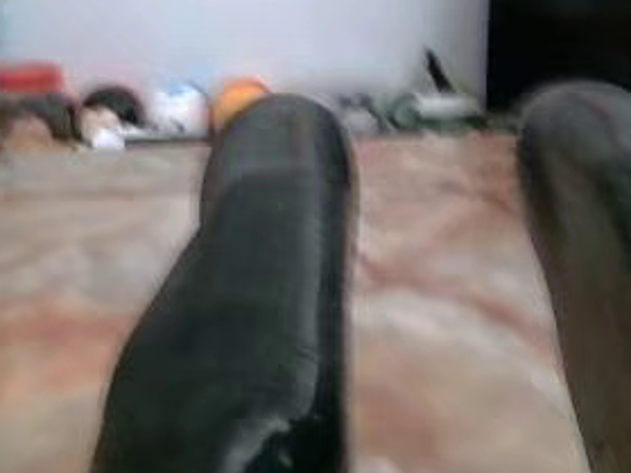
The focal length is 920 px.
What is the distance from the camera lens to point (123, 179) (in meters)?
0.814

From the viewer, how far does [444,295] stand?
0.549 metres

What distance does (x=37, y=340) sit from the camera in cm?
51.4

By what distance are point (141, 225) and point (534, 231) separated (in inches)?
24.02

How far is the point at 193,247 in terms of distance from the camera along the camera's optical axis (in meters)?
0.077

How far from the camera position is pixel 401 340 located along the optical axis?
50.1 cm

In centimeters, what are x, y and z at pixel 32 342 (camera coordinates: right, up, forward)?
(-15.6, -5.8, 51.2)

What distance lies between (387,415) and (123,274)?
23.0cm

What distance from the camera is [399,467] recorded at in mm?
398

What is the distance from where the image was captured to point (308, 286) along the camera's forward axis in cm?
6.7

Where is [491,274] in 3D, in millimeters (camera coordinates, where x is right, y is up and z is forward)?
(109, -23, 574)

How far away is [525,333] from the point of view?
19.74 inches

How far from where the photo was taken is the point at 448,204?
0.695 metres

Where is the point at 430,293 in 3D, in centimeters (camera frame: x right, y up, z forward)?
(6.8, -3.3, 55.2)
